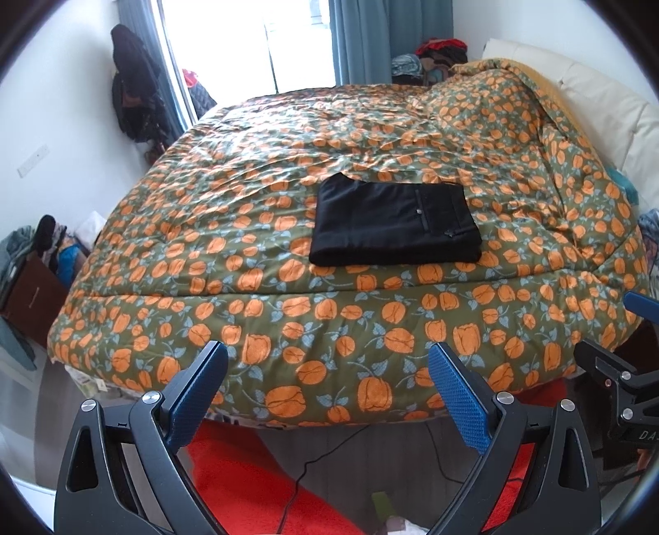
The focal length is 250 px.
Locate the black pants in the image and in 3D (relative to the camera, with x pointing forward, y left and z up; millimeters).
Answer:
(394, 222), at (448, -126, 92)

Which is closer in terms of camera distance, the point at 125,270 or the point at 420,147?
the point at 125,270

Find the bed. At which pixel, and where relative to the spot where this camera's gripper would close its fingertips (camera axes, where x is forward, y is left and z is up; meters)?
[288,312], offset (0.249, 0.056, -0.026)

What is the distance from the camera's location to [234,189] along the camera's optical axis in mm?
628

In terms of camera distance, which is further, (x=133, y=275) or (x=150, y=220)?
(x=150, y=220)

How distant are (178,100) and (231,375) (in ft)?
9.821

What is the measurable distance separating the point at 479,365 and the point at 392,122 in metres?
0.935

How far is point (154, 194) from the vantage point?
71.0cm

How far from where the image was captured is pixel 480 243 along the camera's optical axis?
40.1 cm

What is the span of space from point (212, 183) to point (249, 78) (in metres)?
2.472

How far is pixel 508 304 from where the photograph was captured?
0.338 m

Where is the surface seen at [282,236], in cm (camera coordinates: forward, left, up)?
(49.3, 8.6, 7.2)

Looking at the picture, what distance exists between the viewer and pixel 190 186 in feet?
2.272

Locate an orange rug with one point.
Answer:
[246, 485]

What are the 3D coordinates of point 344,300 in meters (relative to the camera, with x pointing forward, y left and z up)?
(0.384, -0.028, -0.042)

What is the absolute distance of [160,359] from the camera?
0.328 meters

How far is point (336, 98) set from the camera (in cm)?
117.3

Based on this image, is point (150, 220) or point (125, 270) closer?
point (125, 270)

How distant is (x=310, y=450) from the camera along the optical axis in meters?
0.620

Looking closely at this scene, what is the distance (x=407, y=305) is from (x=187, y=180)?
2.539 ft
